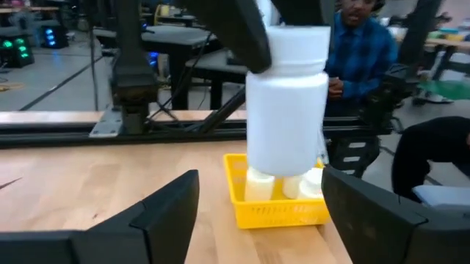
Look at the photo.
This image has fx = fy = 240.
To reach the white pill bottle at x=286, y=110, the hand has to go right.
